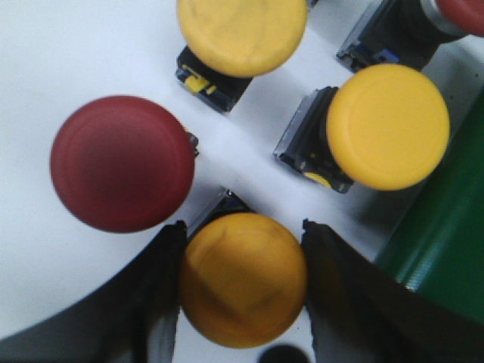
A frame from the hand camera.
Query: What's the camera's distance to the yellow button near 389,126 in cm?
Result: 11 cm
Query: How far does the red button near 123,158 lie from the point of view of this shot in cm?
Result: 10 cm
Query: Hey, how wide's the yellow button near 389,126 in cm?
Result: 4 cm
